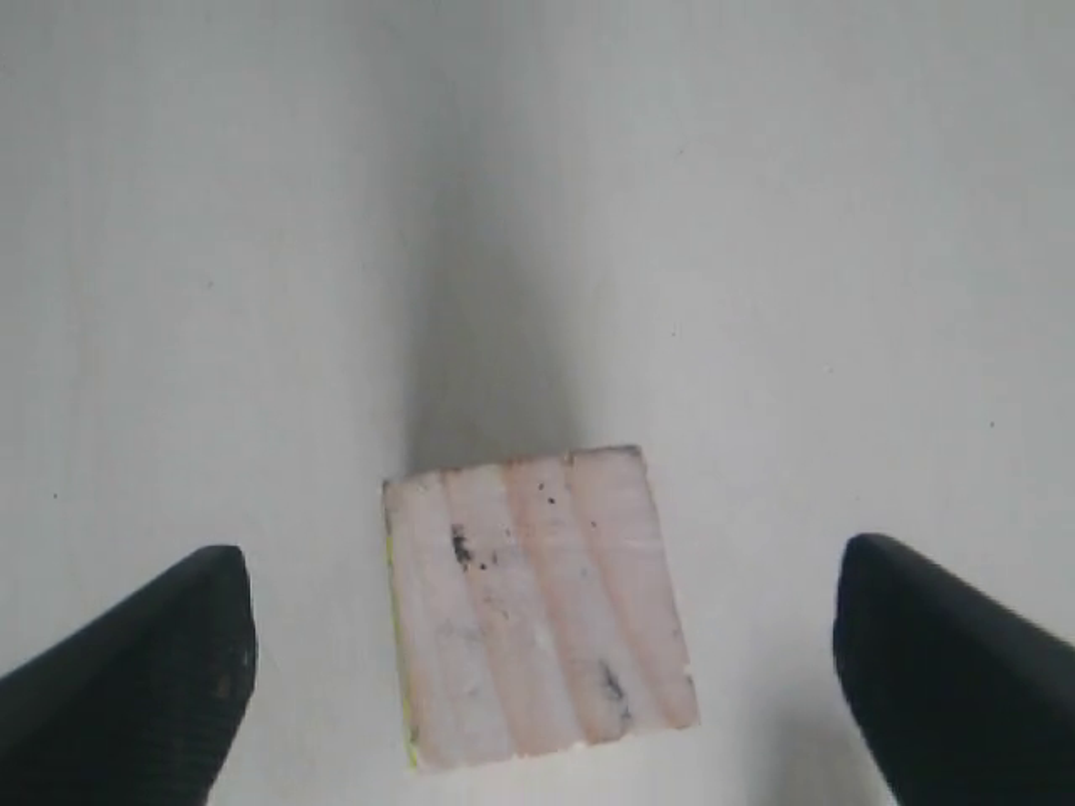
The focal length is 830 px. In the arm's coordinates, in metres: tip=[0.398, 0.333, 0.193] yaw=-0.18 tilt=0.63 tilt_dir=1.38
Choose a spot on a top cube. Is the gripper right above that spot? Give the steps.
Top cube: at (540, 603)
Spot straight below the gripper: (539, 604)
Gap right in the image ≈ 0.001 m
Gap up in the image ≈ 0.000 m
Image right, in the arm's axes = (cos(yaw), sin(yaw)) = (cos(-0.18), sin(-0.18)) = (0.984, -0.179)
Image up, in the arm's axes = (-sin(yaw), cos(yaw)) = (0.179, 0.984)
Move = gap right * image right + gap up * image up = 0.001 * (0.984, -0.179) + 0.000 * (0.179, 0.984) = (0.001, 0.000) m
New position = tip + move = (0.398, 0.333) + (0.001, 0.000) = (0.399, 0.333) m
Length of the move = sqrt(0.001^2 + 0.000^2) = 0.001 m
Lined up (within 0.02 m)? 0.001 < 0.02, so yes
